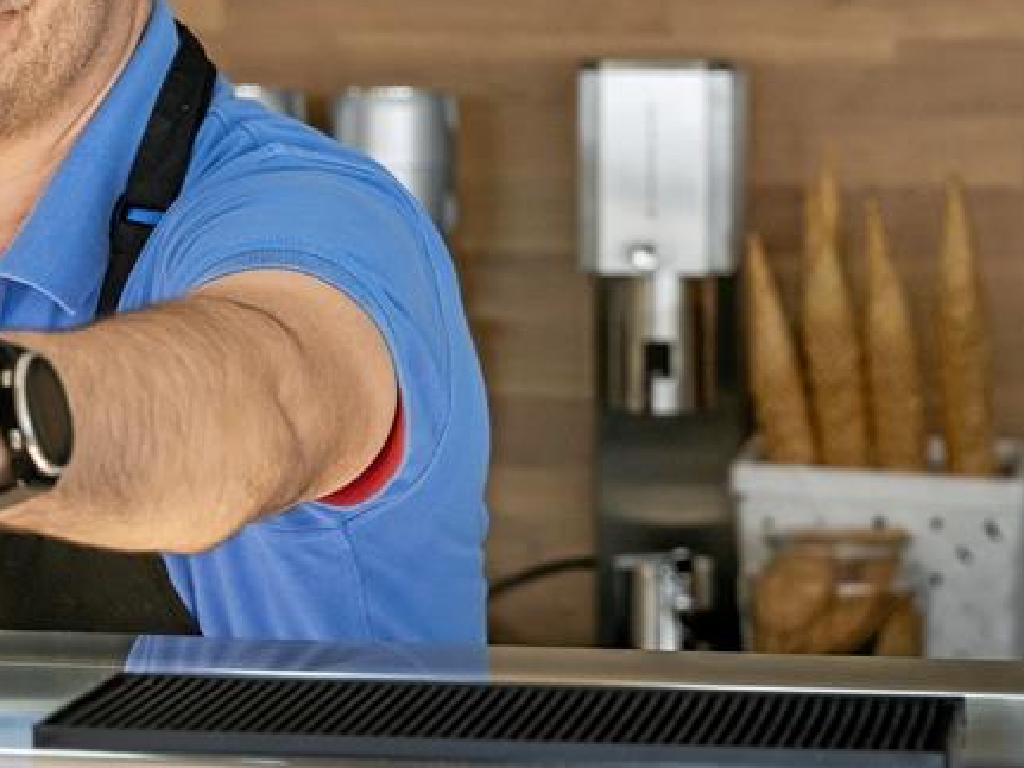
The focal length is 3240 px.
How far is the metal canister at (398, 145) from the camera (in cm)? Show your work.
Edge pixels: (332, 103), (459, 214)
True size ≈ 15.3 cm
Size in the image = √((459 - 332)² + (214 - 103)²) = 169 px
Depth = focal length × true size / size in the image = 3240 × 15.3 / 169 = 293.3 cm
